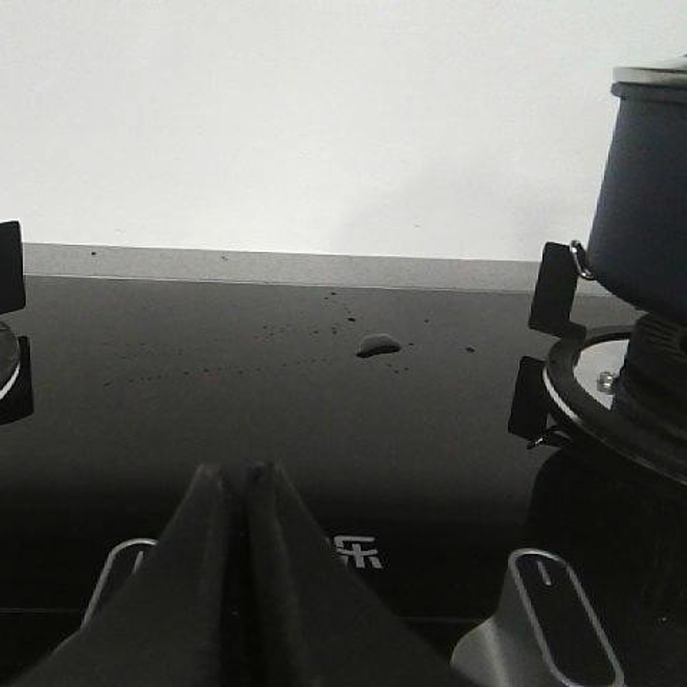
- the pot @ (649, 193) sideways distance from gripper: Right: 6.3 inches
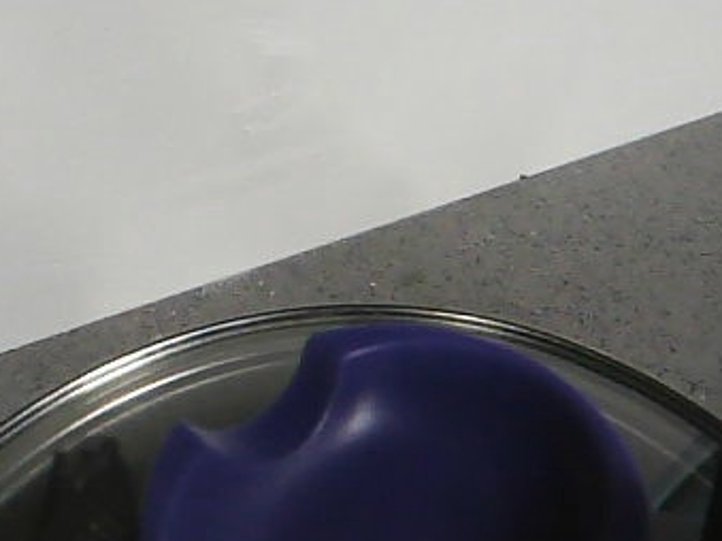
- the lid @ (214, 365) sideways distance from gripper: Left: 1.6 inches
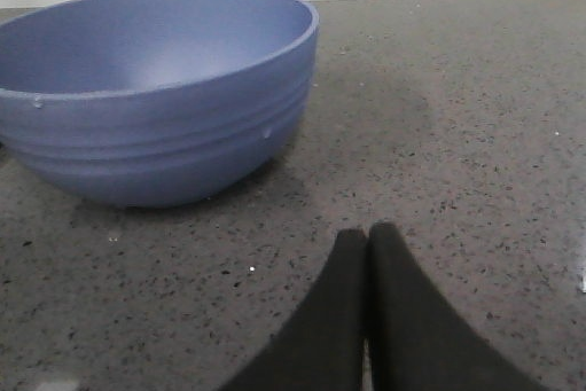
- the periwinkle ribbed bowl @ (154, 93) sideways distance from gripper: Left: 2.8 inches
